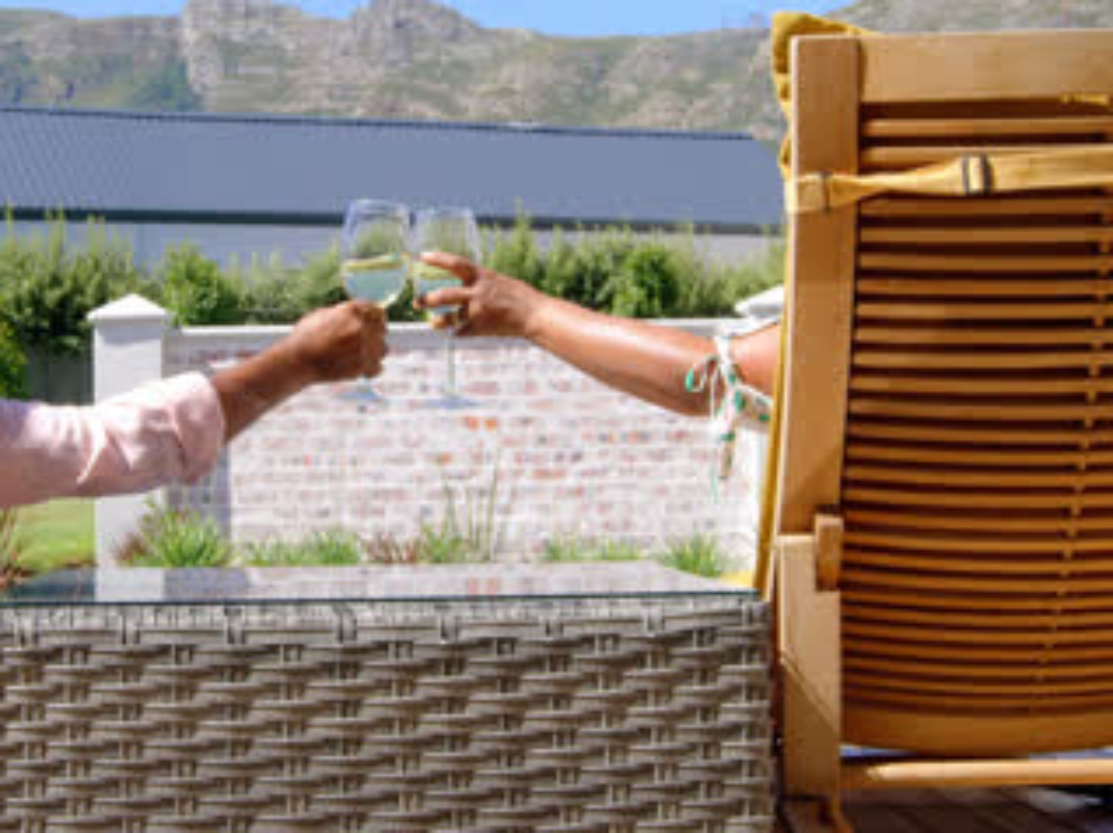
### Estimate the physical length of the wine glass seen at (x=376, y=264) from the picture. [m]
0.208 meters

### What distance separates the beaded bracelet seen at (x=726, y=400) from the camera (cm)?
189.6 centimeters

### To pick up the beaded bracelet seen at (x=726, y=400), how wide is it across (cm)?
7.6 centimeters

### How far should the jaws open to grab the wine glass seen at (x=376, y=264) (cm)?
6.6 centimeters

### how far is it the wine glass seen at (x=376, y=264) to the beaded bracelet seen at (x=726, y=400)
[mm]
386 millimeters

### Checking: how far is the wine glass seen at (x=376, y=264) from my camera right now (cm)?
199.6 centimeters

